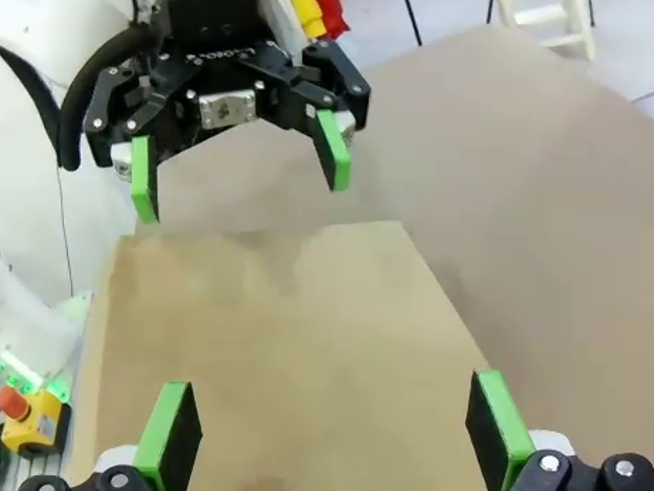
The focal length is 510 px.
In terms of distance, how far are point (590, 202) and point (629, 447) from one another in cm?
21.7

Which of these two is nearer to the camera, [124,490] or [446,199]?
[124,490]

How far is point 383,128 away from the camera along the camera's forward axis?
595mm

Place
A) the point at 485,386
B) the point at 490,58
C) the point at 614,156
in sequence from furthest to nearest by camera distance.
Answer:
the point at 490,58
the point at 614,156
the point at 485,386

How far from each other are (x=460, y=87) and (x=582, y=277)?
1.106ft

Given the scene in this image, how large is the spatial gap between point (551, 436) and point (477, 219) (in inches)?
13.14

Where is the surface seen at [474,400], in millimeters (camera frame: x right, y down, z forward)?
(43, 46, 142)

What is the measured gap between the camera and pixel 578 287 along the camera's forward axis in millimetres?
340

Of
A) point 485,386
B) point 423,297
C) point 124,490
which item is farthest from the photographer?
point 423,297

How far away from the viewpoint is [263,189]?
23.34 inches

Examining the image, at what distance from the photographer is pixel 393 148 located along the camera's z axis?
55.4 centimetres

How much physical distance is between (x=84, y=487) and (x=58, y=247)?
1.685 m

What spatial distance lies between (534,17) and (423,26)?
33.39 inches

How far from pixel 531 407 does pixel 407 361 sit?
11.4cm

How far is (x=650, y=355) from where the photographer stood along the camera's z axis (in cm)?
28.0

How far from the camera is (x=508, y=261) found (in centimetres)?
38.3

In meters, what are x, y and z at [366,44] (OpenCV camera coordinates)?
(0.250, -1.258, 3.060)

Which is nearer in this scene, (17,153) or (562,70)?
(562,70)

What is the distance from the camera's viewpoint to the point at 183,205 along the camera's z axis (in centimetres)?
63.6

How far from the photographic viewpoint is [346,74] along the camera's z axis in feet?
0.906

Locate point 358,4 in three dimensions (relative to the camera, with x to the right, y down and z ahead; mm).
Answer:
(250, -1909, 3788)

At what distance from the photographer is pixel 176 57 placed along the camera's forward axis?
283mm
